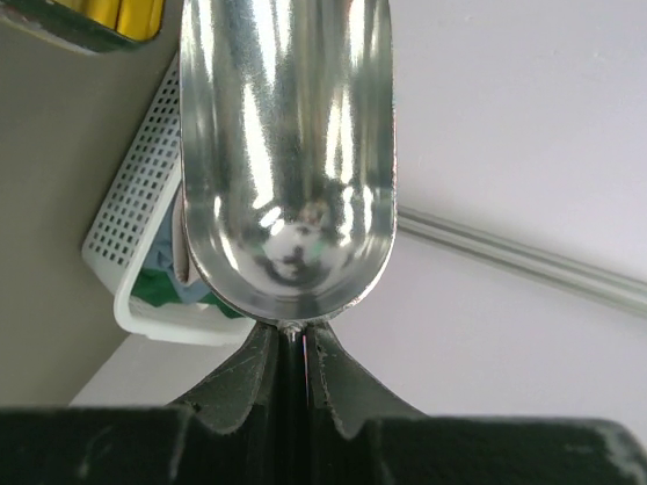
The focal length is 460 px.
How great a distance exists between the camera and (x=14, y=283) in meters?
0.39

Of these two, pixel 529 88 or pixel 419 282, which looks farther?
pixel 419 282

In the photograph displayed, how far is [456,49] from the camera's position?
49.9 cm

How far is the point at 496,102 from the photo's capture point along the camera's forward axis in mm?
520

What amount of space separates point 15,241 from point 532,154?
0.55 metres

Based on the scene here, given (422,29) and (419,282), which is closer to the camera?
(422,29)

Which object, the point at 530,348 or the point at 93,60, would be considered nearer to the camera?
the point at 93,60

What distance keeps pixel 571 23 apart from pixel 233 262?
463 mm

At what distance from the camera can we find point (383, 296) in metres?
0.62

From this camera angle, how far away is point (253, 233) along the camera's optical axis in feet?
0.34

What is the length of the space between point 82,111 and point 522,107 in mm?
449

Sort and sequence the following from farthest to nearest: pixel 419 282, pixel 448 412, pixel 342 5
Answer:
pixel 419 282
pixel 448 412
pixel 342 5

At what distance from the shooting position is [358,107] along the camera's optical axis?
0.330 feet

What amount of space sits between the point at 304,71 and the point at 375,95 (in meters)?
0.02

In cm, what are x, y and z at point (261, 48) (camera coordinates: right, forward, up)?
(-1.3, 9.7, 4.1)

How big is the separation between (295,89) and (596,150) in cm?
50.8

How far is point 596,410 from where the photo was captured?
525mm

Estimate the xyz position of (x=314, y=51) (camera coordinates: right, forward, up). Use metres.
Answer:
(-0.002, 0.098, 0.040)

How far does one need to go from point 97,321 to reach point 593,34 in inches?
22.73

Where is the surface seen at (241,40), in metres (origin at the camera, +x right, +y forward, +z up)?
(-0.017, 0.096, 0.043)

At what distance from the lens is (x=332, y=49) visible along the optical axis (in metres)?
0.10

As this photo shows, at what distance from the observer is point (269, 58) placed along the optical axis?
0.10 metres

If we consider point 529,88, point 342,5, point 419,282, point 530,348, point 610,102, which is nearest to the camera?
point 342,5
